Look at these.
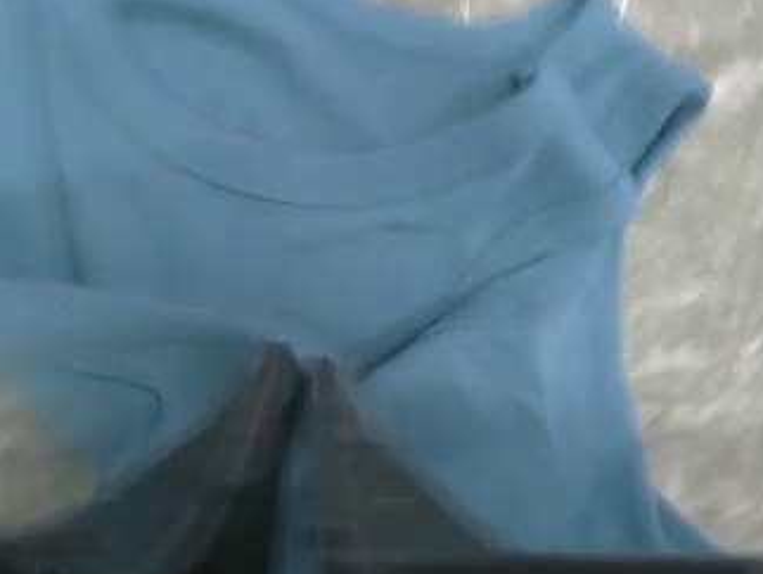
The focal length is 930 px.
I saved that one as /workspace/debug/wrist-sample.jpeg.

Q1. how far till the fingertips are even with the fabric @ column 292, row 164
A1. Roughly 14.9 centimeters.

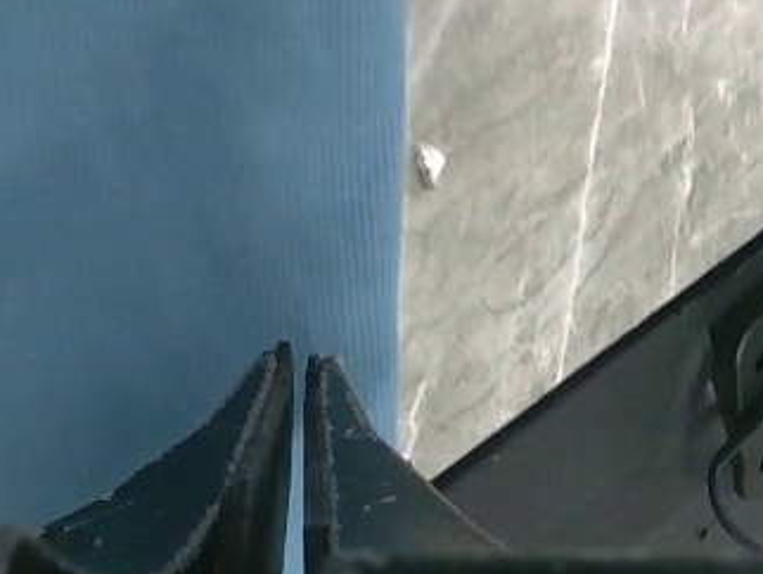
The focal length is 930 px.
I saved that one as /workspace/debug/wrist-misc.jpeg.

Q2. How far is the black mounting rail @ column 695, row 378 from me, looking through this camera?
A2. Roughly 25.7 centimeters.

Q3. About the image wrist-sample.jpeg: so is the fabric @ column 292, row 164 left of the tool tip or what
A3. Yes.

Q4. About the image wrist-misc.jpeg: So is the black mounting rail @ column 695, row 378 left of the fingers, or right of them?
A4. Right.

